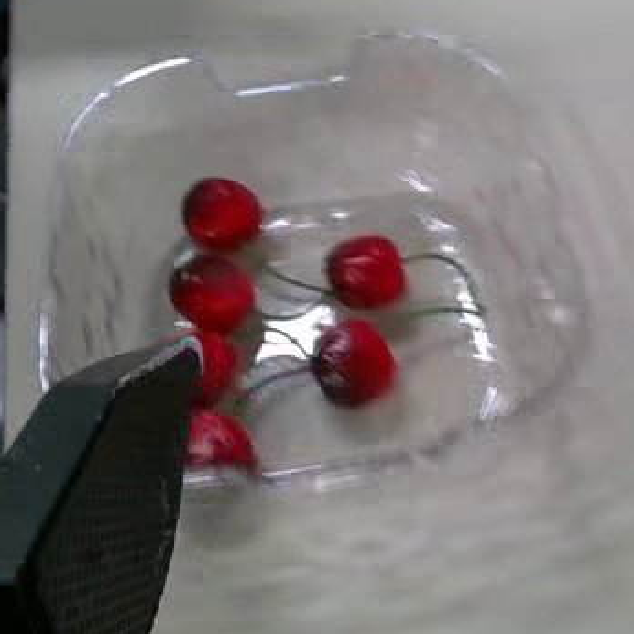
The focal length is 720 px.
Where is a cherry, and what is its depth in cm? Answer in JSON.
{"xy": [222, 211], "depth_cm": 28.6}
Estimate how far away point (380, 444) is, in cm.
25.5
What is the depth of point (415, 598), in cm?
22.6
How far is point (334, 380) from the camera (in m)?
0.257
